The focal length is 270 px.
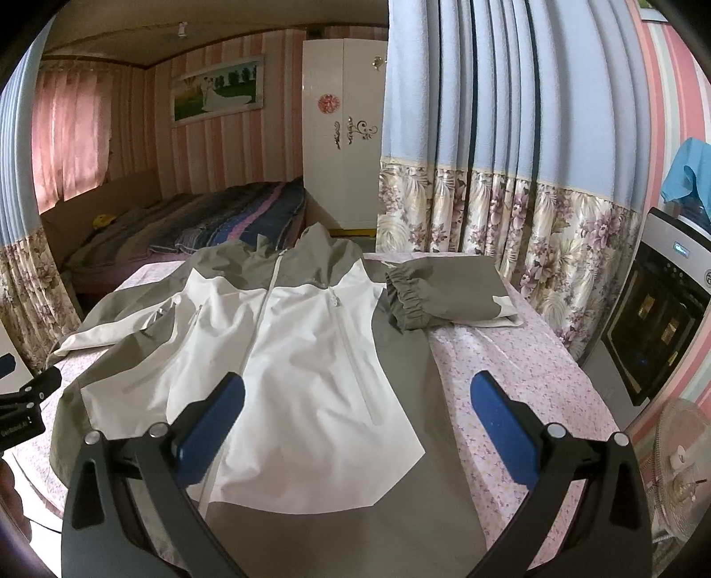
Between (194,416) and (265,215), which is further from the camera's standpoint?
(265,215)

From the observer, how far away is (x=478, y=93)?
0.503m

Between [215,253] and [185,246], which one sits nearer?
[215,253]

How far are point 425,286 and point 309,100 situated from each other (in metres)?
2.575

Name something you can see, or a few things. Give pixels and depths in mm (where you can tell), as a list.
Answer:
- folded sleeve [445, 294]: 409 mm
- oven [658, 320]
- bare cloth [533, 383]: 313 mm
- jacket [302, 356]: 338 mm
- fan [680, 467]

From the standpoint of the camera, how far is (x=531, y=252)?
2.149ft

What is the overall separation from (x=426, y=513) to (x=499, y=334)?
325 millimetres

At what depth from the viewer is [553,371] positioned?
32.4cm

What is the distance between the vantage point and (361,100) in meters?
2.159

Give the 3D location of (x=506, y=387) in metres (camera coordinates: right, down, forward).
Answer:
(0.199, 0.127, 0.309)

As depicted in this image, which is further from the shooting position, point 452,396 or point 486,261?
point 486,261

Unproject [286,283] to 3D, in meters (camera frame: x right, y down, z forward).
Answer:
(-0.137, -0.016, 0.524)

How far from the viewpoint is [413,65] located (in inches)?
18.04

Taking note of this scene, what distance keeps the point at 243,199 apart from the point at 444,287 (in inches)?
90.98

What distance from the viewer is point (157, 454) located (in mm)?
50

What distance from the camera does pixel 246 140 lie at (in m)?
2.738

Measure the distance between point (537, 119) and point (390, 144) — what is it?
0.421 m

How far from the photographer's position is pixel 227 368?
12.38 inches
